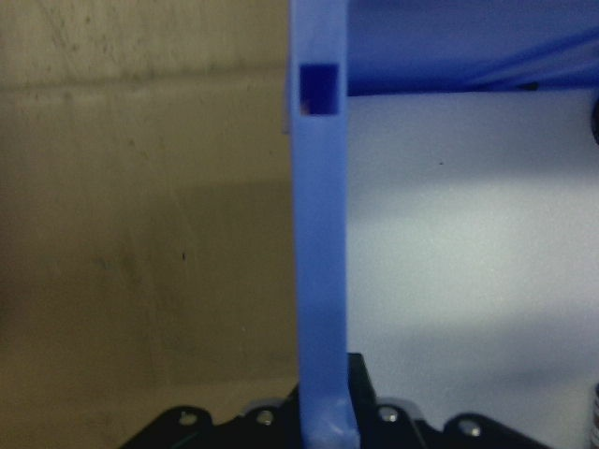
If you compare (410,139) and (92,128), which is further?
(92,128)

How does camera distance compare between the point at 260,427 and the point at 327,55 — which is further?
the point at 260,427

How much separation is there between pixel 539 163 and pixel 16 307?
14.33 inches

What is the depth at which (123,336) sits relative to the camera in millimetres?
336

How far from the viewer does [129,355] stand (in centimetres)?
33.9

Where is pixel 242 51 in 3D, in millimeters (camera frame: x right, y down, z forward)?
(-43, -122, 306)

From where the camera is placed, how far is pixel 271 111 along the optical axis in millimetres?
314

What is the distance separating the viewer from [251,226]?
327mm

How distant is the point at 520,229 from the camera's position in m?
0.209

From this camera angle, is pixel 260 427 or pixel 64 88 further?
pixel 64 88

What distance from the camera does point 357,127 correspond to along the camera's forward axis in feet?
0.654

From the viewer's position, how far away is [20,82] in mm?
302

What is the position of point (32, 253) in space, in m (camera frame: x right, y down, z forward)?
(-0.202, 0.022, 0.321)

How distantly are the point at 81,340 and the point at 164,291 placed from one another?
75 mm

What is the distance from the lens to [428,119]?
0.199 meters

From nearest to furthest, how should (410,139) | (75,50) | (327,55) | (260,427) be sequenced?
(327,55)
(260,427)
(410,139)
(75,50)

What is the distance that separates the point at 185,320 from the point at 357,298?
177 millimetres

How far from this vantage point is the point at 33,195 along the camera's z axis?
1.033 ft

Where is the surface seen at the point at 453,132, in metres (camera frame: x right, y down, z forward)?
(0.070, -0.042, 0.200)

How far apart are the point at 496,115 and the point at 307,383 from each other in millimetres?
159

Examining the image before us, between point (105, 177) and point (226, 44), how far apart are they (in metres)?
0.130

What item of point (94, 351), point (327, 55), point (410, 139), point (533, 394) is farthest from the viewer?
point (94, 351)

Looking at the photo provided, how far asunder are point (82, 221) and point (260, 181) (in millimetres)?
135
